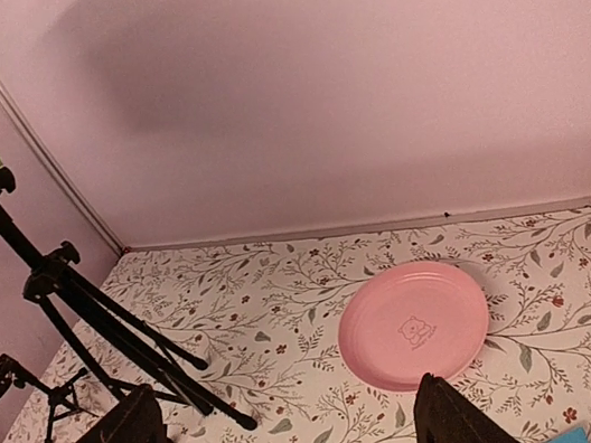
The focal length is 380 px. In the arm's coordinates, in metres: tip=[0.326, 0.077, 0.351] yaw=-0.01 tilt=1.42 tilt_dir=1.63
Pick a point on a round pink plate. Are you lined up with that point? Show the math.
Round pink plate: pixel (414, 326)
Spot straight below the gripper: below the picture
Error right in the picture ≈ 0.032 m
Error up in the picture ≈ 0.245 m
Picture right, in the arm's axes = (cos(yaw), sin(yaw)) = (cos(-0.01), sin(-0.01)) = (1.000, -0.010)
Picture up, in the arm's axes = (-sin(yaw), cos(yaw)) = (0.010, 1.000)
Move = error right × picture right + error up × picture up = 0.032 × (1.000, -0.010) + 0.245 × (0.010, 1.000) = (0.034, 0.245) m
New position = tip + move = (0.326, 0.077) + (0.034, 0.245) = (0.360, 0.322) m
Length of the move = √(0.034² + 0.245²) = 0.247 m
Lined up (within 0.02 m)? 0.247 ≥ 0.02, so no
